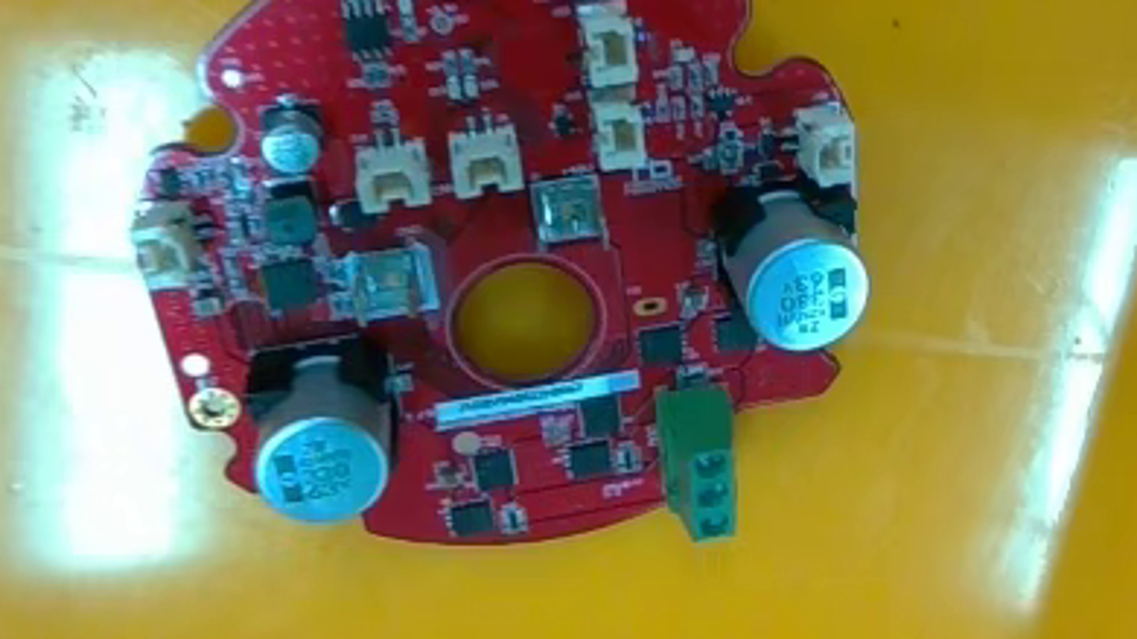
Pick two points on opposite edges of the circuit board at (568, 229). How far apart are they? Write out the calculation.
True span ≈ 8.8 cm
Opposite edges: (135, 229), (852, 229)
Span in the image = 852 - 135 = 717 px
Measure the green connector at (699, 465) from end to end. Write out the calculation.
True span ≈ 2.1 cm
Opposite edges: (692, 390), (706, 538)
Span in the image = √((706 - 692)² + (538 - 390)²) = 149 px
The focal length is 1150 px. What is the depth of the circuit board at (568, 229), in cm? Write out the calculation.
Depth = focal length × true span / span in the image = 1150 × 8.8 / 717 = 14.1 cm
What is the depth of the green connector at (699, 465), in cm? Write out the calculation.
Depth = focal length × true span / span in the image = 1150 × 2.1 / 149 = 16.2 cm
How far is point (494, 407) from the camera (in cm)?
15.5
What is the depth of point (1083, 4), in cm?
16.2
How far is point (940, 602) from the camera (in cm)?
18.7
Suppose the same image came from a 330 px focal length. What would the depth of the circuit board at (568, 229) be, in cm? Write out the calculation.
Depth = focal length × true span / span in the image = 330 × 8.8 / 717 = 4.1 cm
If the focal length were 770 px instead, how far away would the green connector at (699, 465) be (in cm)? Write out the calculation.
Depth = focal length × true span / span in the image = 770 × 2.1 / 149 = 10.9 cm
